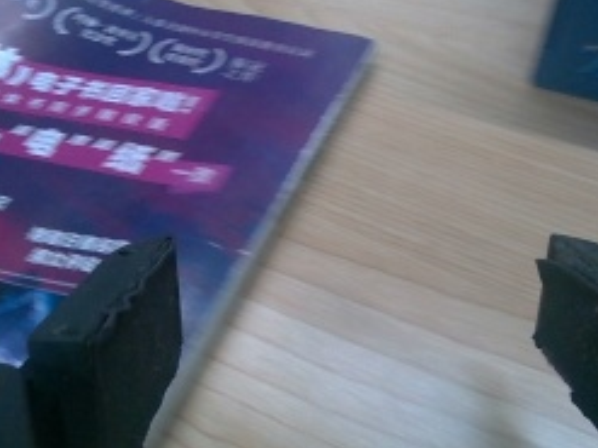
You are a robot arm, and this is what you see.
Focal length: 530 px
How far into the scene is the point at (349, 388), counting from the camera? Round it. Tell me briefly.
It's roughly 0.13 m from the lens.
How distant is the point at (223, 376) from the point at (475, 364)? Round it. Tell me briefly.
About 0.06 m.
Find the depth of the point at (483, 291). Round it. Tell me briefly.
I'd say 0.14 m.
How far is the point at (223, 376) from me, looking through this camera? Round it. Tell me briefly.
Approximately 0.13 m.
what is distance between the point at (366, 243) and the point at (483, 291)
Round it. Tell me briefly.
Around 0.03 m, point to point.
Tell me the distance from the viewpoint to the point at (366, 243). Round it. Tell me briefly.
Estimated at 0.15 m.
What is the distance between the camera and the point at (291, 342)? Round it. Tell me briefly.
The point at (291, 342) sits about 0.13 m away.
